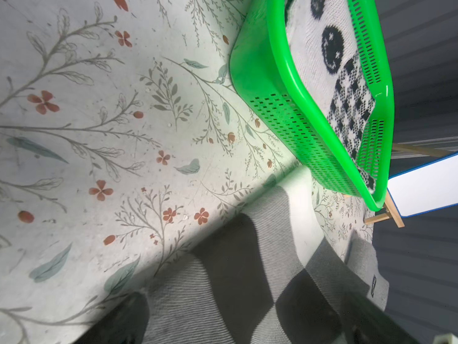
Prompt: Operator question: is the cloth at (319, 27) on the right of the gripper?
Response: yes

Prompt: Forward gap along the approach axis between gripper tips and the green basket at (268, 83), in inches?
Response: 6.3 in from the fingertips.

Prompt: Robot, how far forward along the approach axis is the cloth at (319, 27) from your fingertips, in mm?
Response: Still 280 mm.

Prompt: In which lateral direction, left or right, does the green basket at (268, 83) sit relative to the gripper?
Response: Going by the photo, right.

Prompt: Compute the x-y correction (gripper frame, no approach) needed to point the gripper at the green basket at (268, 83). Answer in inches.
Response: It's 1.0 in to the right and 3.1 in up in the gripper's frame.

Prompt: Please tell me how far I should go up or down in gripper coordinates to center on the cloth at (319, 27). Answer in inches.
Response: The up/down move of the end effector in its own frame that lines it up with the cloth at (319, 27) is 5.5 in up.

